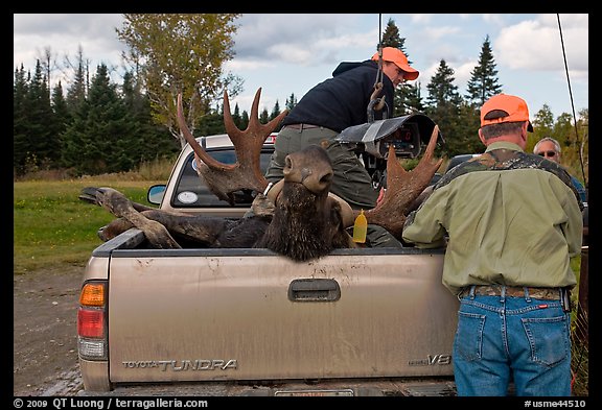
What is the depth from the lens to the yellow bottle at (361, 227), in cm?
395.7
